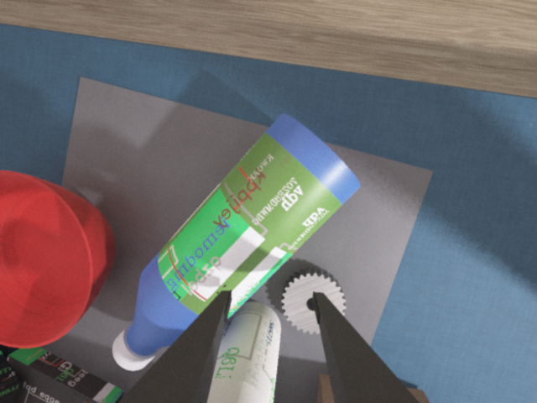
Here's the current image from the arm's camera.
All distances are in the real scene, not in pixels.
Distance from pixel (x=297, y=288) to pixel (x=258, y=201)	9 centimeters
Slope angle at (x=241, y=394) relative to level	90°
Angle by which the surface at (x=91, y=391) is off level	90°
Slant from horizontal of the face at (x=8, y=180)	70°
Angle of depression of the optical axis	81°
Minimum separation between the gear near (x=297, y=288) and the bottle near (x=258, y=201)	2 centimeters
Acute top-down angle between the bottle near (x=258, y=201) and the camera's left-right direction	47°
